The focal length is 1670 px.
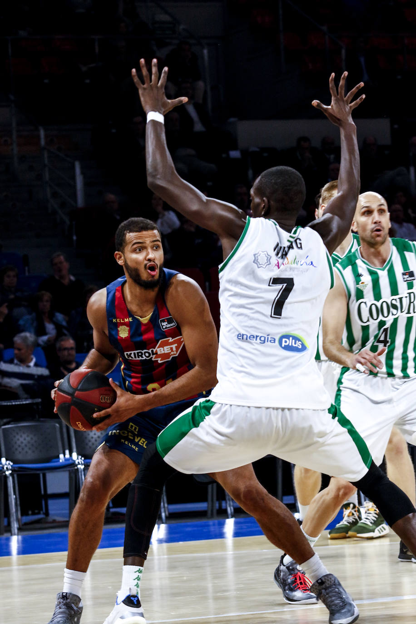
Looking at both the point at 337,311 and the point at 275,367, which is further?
the point at 337,311

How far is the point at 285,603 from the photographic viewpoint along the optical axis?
7782 millimetres

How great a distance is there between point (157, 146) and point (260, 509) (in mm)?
1662

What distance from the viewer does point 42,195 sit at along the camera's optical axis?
26.5m

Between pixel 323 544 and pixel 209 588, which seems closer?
pixel 209 588

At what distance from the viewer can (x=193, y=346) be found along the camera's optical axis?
24.5 feet

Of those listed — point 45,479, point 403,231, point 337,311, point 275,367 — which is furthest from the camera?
point 403,231

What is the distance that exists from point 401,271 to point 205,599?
2426mm

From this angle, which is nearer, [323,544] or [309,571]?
[309,571]

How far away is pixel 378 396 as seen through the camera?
9101 millimetres

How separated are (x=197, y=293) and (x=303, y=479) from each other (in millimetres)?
3731

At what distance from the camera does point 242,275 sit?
6.15m

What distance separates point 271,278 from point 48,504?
11798 mm

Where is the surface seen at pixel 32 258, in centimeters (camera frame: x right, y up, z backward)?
(-258, 79, -2457)

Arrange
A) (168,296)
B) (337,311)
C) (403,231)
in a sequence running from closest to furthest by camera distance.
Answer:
(168,296), (337,311), (403,231)

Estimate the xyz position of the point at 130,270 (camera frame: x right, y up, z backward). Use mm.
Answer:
(-354, 190, -7612)

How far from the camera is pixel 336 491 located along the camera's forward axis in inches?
344

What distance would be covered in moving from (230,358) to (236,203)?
18.1m

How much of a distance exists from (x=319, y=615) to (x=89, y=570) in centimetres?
328

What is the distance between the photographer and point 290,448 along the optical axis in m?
6.20

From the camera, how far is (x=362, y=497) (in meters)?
15.4

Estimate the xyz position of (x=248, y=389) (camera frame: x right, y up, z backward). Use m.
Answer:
(0.15, -0.28, -6.05)

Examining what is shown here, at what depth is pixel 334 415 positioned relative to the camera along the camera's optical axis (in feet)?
21.0
